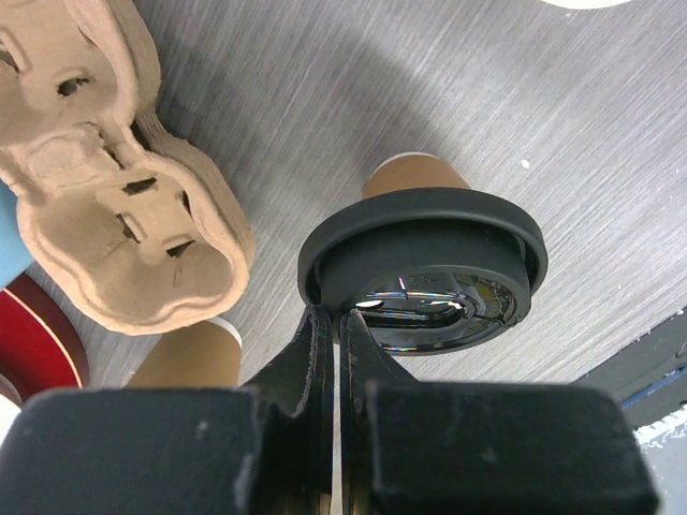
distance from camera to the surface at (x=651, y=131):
0.252 m
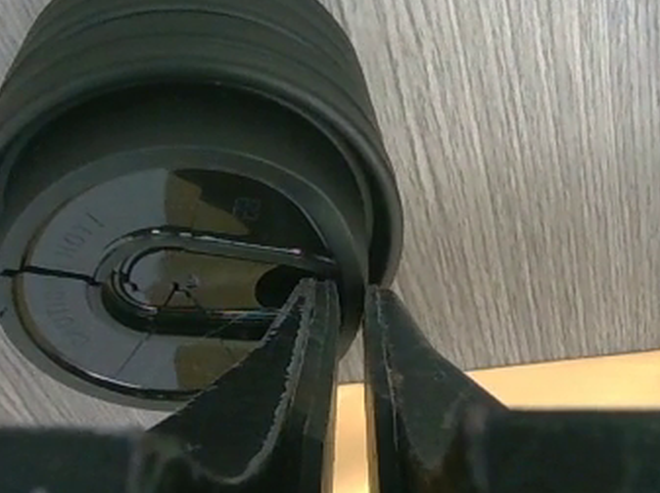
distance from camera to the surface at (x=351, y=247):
0.148 m
